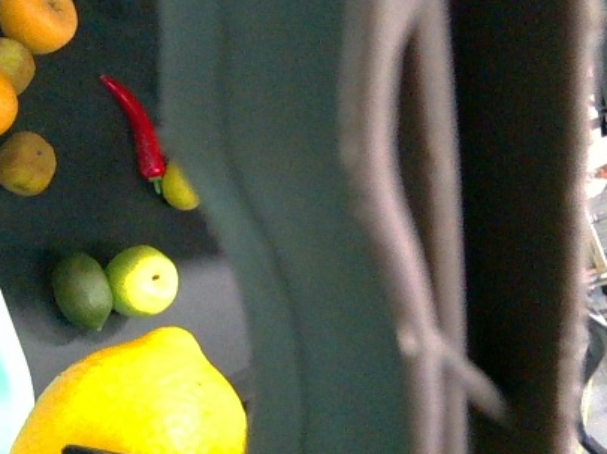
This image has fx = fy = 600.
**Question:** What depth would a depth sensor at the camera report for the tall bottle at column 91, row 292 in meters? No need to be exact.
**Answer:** I can't see the tall bottle here.

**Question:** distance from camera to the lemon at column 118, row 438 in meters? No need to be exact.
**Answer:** 0.12 m.

